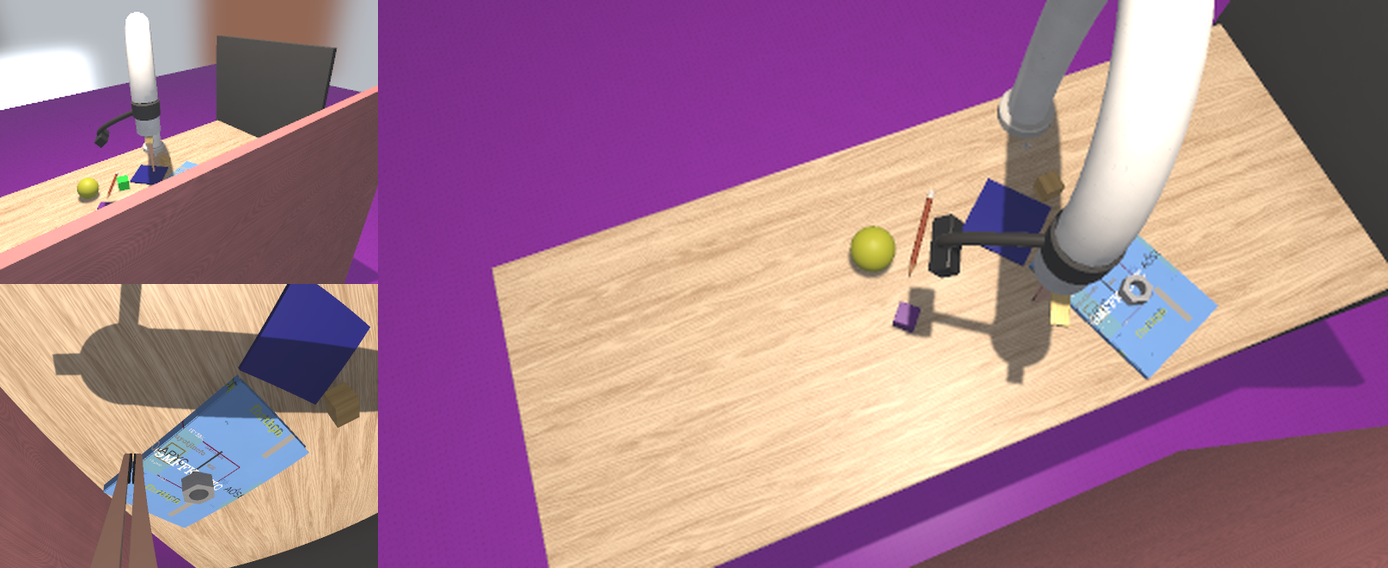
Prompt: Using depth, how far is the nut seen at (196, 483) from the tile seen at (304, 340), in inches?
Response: 7.8

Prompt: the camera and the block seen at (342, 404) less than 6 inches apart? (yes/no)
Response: no

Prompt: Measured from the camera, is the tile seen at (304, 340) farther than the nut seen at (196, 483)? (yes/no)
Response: no

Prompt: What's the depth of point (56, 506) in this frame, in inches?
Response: 21.0

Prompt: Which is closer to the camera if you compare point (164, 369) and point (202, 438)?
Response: point (164, 369)

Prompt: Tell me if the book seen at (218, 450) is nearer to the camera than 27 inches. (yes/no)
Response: yes

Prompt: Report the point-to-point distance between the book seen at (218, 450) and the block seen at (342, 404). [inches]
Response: 5.8

